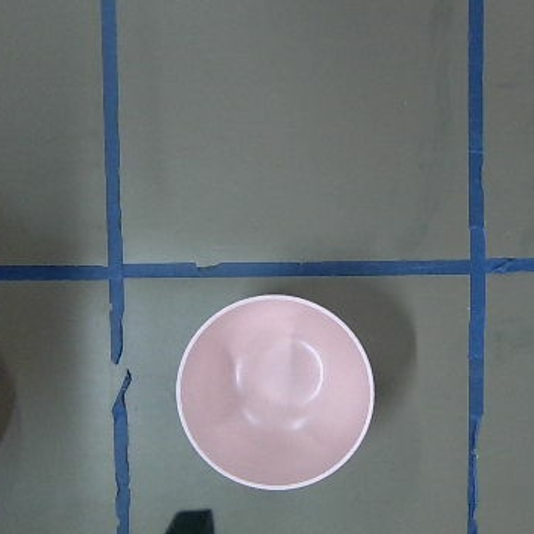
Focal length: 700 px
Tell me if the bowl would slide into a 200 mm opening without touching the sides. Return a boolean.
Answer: True
